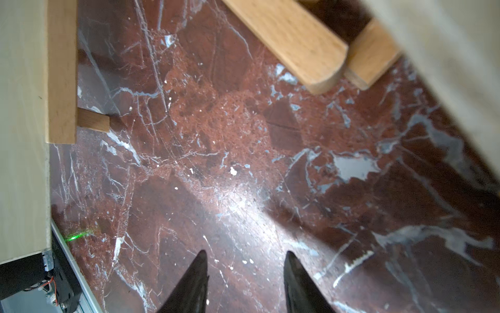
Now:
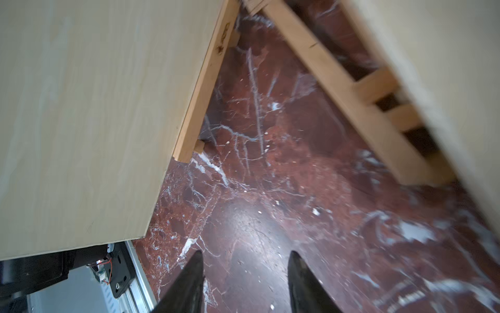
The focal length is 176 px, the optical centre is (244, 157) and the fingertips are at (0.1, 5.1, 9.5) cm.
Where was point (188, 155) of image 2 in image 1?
[66, 133]
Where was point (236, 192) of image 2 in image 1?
[150, 170]
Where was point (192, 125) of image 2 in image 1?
[54, 89]
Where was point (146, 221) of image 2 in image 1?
[41, 226]
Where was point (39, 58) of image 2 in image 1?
out of view
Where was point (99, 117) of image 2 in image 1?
out of view
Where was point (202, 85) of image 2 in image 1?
[49, 26]
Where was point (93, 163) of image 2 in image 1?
out of view
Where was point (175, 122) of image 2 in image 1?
[34, 90]
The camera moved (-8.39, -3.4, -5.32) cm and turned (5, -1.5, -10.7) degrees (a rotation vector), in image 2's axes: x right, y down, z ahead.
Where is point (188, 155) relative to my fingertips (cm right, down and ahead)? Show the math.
In image 1: (66, 133)
Lens distortion: small
Without the rotation = (66, 133) rotated by (-5, 1.5, 10.7) degrees = (83, 118)
Parallax in x = 83 - 188 = -105 px
Pixels from centre = 83 - 244 = -161 px
Depth = (focal length × move right - pixels from centre × move ahead) / parallax = (176 × (-8.39) - (-161) × (-5.32)) / (-105) = (-1476.64 - 856.52) / (-105) = -2333.16 / (-105) = 22.2 cm
Right of the camera = (x - centre x) × depth / focal length = (188 - 244) × 22.2 / 176 = -7.1 cm
Down from the camera = (y - centre y) × depth / focal length = (155 - 157) × 22.2 / 176 = -0.3 cm
From the fingertips = (right, down, depth) - fingertips = (-7.1, -0.3, 22.2) - (0.1, 5.1, 9.5) = (-7.2, -5.4, 12.7) cm
If I closed now, would that point be between the fingertips? no
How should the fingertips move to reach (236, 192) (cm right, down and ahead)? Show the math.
In image 1: (150, 170)
Lens distortion: small
Without the rotation = (150, 170) rotated by (-5, 1.5, 10.7) degrees = (153, 168)
Parallax in x = 153 - 236 = -83 px
Pixels from centre = 153 - 244 = -91 px
Depth = (focal length × move right - pixels from centre × move ahead) / parallax = (176 × (-8.39) - (-91) × (-5.32)) / (-83) = (-1476.64 - 484.12) / (-83) = -1960.76 / (-83) = 23.6 cm
Right of the camera ≈ -1.1 cm
Down from the camera ≈ 4.4 cm
From the fingertips = (right, down, depth) - fingertips = (-1.1, 4.4, 23.6) - (0.1, 5.1, 9.5) = (-1.2, -0.7, 14.1) cm
If I closed now, would that point be between the fingertips? no
